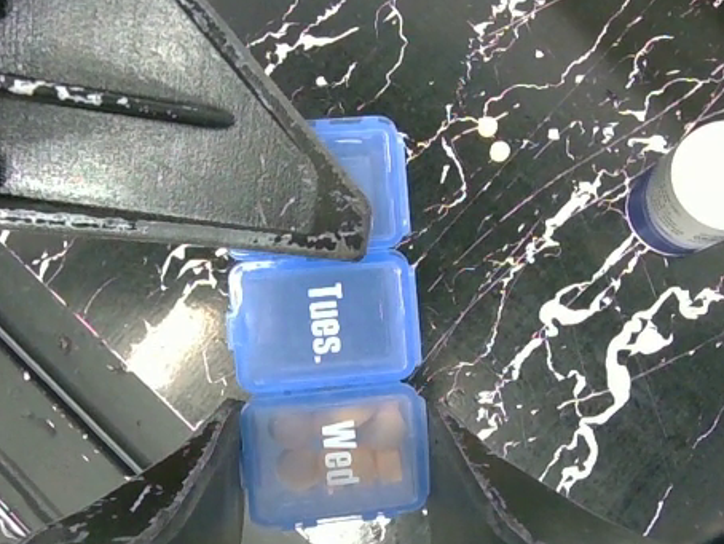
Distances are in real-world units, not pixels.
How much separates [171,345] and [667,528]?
280 mm

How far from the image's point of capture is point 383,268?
0.428 ft

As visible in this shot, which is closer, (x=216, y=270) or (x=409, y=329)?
(x=409, y=329)

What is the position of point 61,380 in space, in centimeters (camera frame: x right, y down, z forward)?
(-17.3, 6.2, 35.1)

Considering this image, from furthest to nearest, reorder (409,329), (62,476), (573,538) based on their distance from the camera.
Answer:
(62,476) > (409,329) > (573,538)

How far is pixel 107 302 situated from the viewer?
1.155ft

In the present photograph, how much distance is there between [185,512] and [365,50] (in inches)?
13.04

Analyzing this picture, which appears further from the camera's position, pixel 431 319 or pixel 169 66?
pixel 431 319

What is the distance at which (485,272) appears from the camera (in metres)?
0.34

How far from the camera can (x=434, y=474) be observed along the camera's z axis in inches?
4.99

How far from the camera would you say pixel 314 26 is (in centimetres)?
37.4

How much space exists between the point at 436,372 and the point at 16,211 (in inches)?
10.14

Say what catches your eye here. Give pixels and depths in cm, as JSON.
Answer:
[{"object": "blue pill box", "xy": [326, 372], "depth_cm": 13.0}, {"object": "white bottle", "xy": [716, 185], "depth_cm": 26.9}]

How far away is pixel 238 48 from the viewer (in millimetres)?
111

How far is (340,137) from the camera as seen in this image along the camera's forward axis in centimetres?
12.7

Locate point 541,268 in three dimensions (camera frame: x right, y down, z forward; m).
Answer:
(0.097, -0.002, 0.342)

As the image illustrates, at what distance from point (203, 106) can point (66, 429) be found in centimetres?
29.1

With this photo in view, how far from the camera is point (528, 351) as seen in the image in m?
0.34
